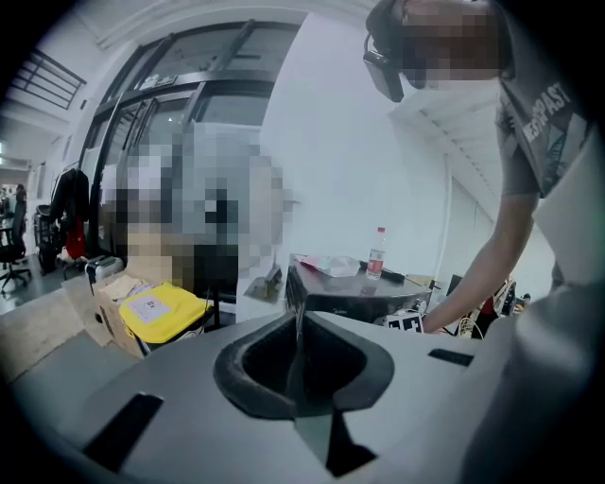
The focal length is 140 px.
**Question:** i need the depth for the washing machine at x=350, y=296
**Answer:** I'd estimate 39.2 cm.

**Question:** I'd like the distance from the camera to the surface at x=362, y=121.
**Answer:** It's 103.5 cm away.

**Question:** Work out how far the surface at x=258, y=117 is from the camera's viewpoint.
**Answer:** Maybe 122.8 cm.

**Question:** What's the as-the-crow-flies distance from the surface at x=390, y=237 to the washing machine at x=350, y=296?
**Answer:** I'd say 114.6 cm.

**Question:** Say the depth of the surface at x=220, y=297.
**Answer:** About 144.4 cm.

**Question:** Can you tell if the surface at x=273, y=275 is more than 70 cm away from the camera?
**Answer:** yep

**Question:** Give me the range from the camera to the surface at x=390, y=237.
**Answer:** Roughly 125.3 cm.

